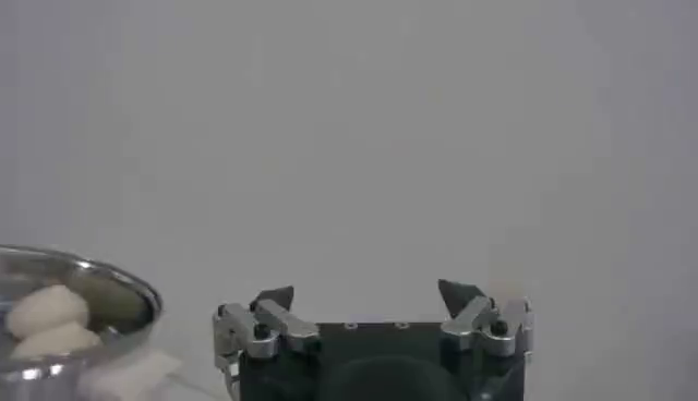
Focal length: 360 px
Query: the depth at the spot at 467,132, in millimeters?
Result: 607 millimeters
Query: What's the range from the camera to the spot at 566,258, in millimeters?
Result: 578 millimeters
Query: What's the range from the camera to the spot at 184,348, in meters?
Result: 0.650 meters
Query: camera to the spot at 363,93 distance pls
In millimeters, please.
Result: 632 millimeters
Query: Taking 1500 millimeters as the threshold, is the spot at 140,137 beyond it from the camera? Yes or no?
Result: No
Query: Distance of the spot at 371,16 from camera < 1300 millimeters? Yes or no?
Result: Yes
